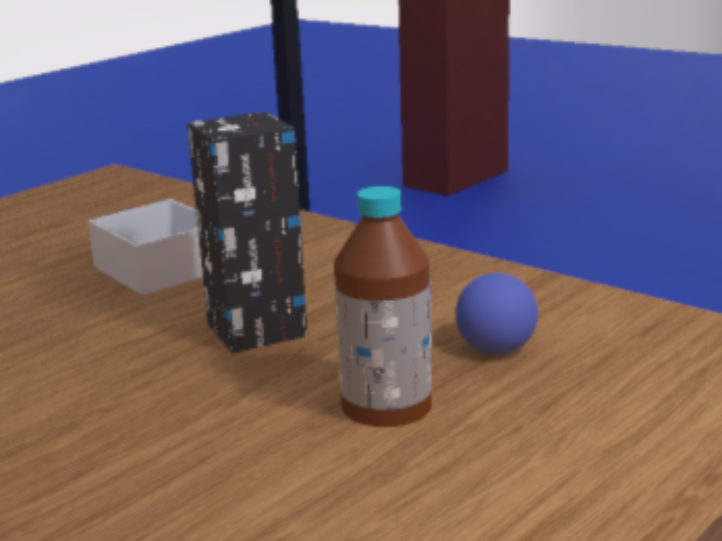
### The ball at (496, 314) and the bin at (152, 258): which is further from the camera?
bin

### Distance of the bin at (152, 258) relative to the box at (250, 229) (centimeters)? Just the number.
19.4

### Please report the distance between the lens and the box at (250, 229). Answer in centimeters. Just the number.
89.8

